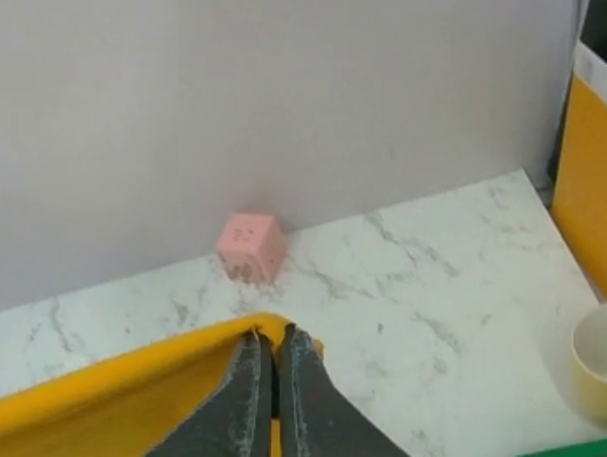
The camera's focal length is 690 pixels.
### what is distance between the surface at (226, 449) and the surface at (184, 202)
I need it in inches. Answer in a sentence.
The direct distance between the surface at (226, 449) and the surface at (184, 202) works out to 29.0 in.

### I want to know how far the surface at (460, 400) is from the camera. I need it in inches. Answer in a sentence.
Looking through the camera, the surface at (460, 400) is about 26.0 in away.

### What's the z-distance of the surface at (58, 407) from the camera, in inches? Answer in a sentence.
The range from the camera to the surface at (58, 407) is 5.4 in.

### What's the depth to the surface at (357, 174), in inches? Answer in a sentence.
The distance between the lens and the surface at (357, 174) is 32.1 in.

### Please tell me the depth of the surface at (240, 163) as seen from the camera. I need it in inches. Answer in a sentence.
Judging by eye, the surface at (240, 163) is 30.7 in from the camera.

